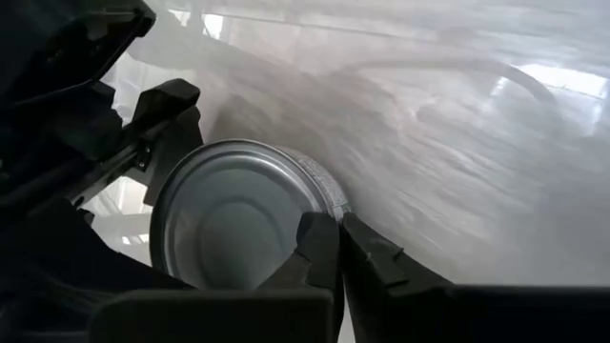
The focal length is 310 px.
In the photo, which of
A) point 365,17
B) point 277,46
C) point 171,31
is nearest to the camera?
point 365,17

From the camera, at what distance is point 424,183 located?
101 mm

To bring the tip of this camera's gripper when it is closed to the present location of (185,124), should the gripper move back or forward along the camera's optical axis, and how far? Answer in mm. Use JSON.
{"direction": "forward", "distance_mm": 56}

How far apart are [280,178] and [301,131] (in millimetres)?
29

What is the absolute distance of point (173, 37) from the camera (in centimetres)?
18.7

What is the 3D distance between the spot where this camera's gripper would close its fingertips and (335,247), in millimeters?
31

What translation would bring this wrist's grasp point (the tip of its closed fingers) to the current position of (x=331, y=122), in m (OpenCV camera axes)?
(-0.002, -0.038, 0.012)

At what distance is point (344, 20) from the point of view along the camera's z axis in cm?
11.7

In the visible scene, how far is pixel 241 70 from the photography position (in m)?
0.151

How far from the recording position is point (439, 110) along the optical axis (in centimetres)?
9.8

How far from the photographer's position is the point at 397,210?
107 mm

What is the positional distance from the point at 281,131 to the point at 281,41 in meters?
0.040

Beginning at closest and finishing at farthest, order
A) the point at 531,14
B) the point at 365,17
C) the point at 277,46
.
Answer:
1. the point at 531,14
2. the point at 365,17
3. the point at 277,46

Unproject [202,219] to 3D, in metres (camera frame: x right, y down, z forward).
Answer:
(-0.045, 0.020, 0.132)

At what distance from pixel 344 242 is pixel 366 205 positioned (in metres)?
0.028

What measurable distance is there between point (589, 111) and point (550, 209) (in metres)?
0.027

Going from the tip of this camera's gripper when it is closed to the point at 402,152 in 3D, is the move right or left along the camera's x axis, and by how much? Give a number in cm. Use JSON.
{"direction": "right", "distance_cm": 2.2}

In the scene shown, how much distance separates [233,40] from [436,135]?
11.0cm

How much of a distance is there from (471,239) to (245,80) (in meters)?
0.117

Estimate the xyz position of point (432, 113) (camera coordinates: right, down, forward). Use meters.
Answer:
(0.040, -0.019, 0.099)

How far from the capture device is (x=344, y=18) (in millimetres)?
117

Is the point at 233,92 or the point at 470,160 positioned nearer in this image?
the point at 470,160

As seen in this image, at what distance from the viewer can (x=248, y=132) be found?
14.9cm

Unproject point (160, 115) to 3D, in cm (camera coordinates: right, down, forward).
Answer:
(-7.7, -3.0, 15.9)

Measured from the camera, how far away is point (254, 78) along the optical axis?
0.146 meters

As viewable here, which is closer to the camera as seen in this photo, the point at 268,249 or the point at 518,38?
the point at 518,38

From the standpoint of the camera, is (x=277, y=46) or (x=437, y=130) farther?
(x=277, y=46)
